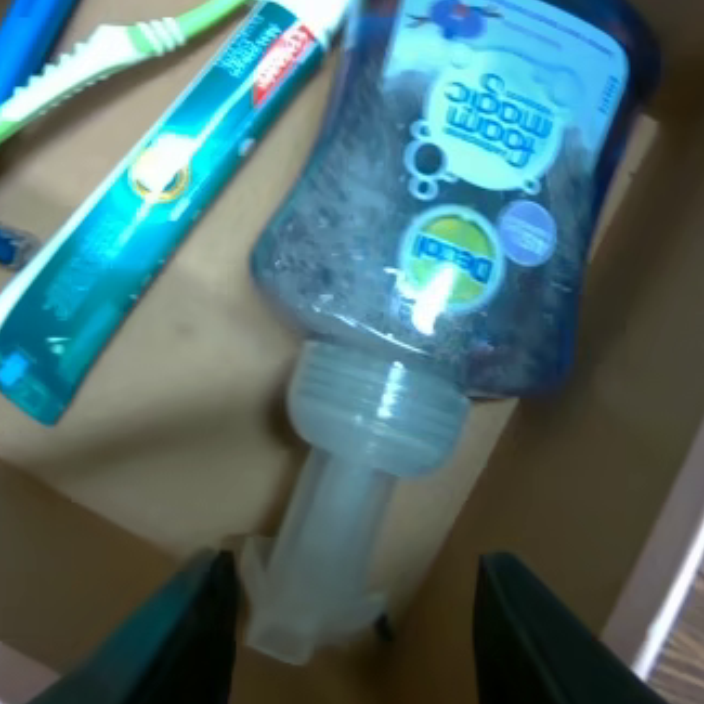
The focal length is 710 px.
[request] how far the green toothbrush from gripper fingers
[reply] 15.4 cm
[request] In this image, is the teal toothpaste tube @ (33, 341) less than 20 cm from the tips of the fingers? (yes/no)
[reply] yes
